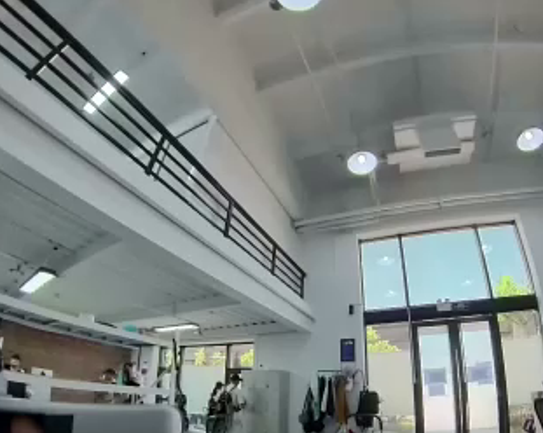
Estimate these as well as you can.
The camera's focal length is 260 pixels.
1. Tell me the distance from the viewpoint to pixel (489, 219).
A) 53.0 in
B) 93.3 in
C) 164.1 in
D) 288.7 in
C
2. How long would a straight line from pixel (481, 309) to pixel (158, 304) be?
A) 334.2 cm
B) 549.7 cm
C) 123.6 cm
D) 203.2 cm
B
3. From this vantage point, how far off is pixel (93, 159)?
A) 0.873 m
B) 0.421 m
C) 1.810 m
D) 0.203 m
C
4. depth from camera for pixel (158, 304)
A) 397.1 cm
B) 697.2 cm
A
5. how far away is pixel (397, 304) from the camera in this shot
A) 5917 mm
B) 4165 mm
B
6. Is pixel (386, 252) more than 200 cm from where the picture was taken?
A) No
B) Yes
B
